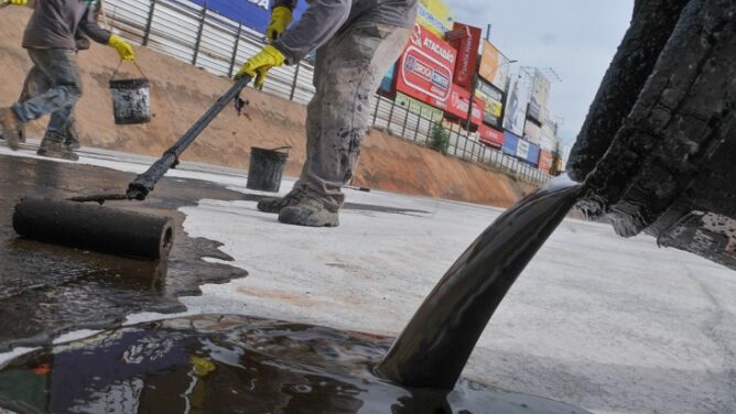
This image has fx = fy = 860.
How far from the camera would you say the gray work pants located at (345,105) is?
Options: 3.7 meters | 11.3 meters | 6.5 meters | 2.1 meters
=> 3.7 meters
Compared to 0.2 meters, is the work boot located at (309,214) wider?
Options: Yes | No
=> No
